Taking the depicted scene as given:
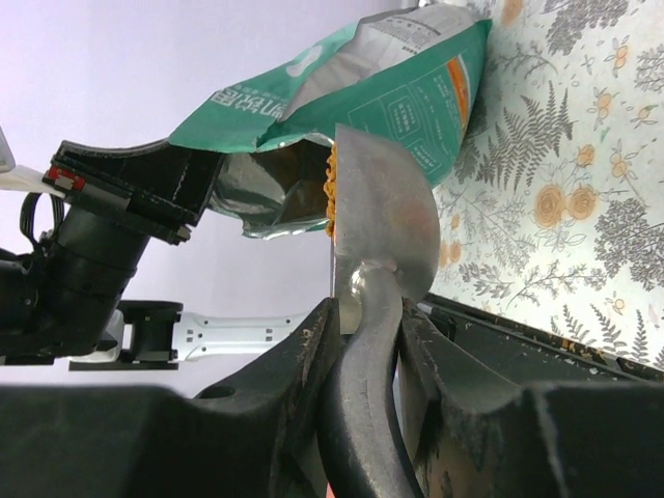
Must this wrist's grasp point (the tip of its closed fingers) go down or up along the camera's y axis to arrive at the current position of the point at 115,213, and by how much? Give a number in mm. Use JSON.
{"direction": "up", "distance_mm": 44}

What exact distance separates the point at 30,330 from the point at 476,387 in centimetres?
34.1

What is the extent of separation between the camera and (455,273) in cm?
55.7

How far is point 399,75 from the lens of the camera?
0.37 meters

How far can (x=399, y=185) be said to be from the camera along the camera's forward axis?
0.16 meters

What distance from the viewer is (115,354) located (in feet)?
1.87

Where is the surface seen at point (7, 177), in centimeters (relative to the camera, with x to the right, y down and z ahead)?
(-20.2, -4.4, 29.7)

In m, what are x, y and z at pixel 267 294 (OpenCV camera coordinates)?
(-0.126, 0.089, 0.899)

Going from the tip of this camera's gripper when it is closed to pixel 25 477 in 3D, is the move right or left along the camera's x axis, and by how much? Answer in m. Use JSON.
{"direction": "left", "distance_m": 0.033}

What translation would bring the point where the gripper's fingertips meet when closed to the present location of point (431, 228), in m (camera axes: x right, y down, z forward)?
(0.024, -0.027, 0.011)

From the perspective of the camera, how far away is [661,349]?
0.915ft

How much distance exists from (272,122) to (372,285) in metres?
0.23

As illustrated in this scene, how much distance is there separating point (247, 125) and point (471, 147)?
1.020ft

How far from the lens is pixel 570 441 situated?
3.0 centimetres

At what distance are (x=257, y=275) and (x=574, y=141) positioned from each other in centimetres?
64.6

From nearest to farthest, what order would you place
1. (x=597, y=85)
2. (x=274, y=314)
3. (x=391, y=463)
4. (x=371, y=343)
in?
(x=391, y=463) < (x=371, y=343) < (x=597, y=85) < (x=274, y=314)

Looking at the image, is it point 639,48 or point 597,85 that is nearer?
point 639,48

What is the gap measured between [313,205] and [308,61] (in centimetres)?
13.1

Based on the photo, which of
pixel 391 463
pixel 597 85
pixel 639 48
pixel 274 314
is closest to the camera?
pixel 391 463

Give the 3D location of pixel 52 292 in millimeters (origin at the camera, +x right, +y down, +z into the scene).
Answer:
(-194, 30, 328)

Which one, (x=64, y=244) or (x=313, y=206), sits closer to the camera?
(x=64, y=244)

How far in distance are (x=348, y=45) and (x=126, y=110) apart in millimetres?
570

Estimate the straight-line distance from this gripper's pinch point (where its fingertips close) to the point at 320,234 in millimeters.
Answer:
771

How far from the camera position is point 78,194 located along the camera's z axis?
1.024 feet

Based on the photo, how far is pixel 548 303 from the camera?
38.9 cm

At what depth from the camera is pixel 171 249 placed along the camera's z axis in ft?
2.80

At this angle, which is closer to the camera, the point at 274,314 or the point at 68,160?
the point at 68,160
